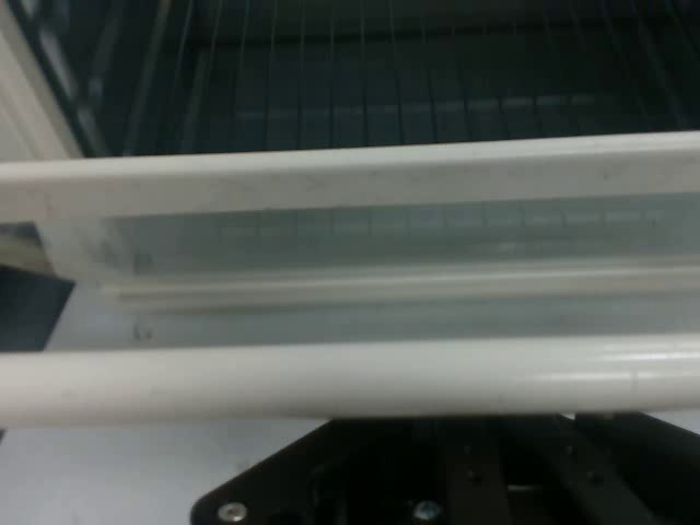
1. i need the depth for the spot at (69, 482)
361 millimeters
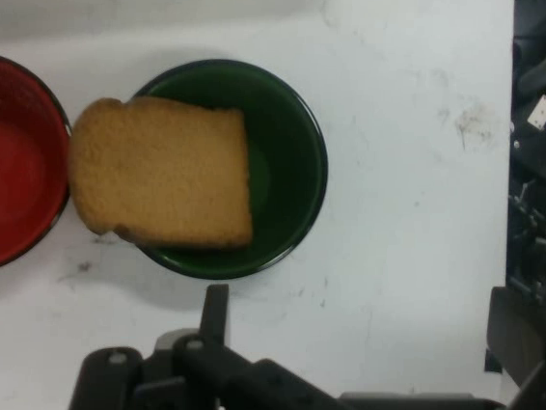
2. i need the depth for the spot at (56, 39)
464 millimeters
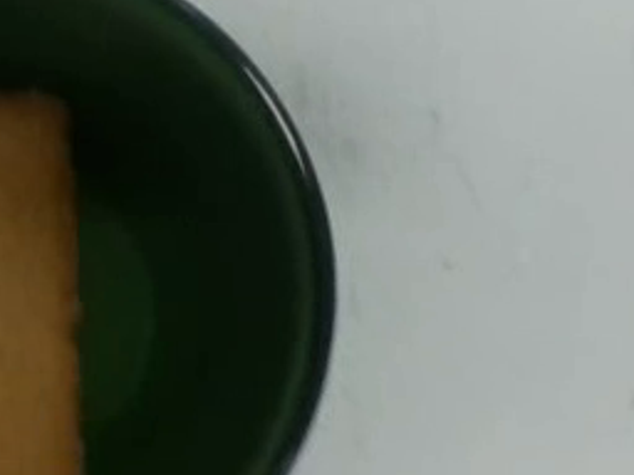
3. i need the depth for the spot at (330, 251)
316 millimeters
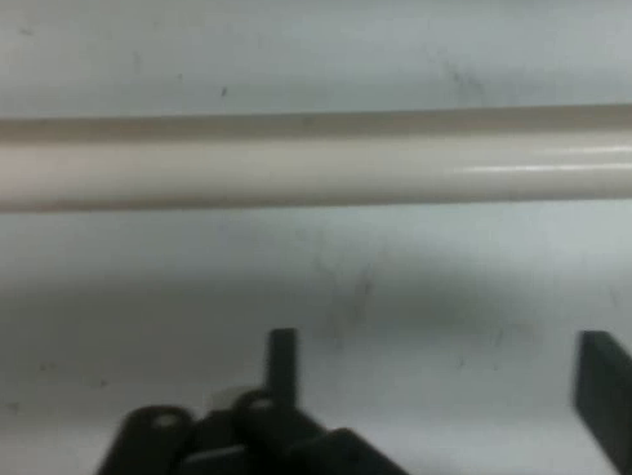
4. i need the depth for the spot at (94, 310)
271 millimeters
